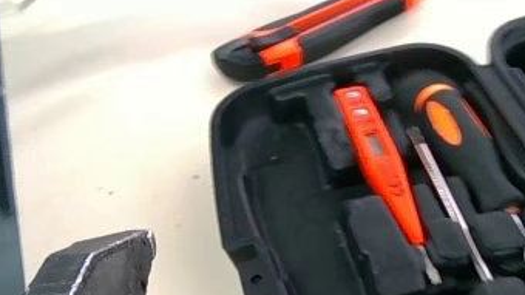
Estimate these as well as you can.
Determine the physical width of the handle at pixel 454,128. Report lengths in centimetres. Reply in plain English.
The real-world width of the handle at pixel 454,128 is close to 2.7 cm.
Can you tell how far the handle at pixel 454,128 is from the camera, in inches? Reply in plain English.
In this image, the depth of the handle at pixel 454,128 is roughly 11.2 in.
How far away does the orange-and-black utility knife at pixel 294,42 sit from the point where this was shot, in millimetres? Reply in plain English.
From where the picture was taken, the orange-and-black utility knife at pixel 294,42 is about 359 mm away.
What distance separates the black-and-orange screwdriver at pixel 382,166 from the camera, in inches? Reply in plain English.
The black-and-orange screwdriver at pixel 382,166 has a depth from the camera of 10.9 in.
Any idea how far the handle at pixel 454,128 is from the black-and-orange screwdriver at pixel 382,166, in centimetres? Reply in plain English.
The black-and-orange screwdriver at pixel 382,166 lies at a distance from the handle at pixel 454,128 of about 4.0 cm.
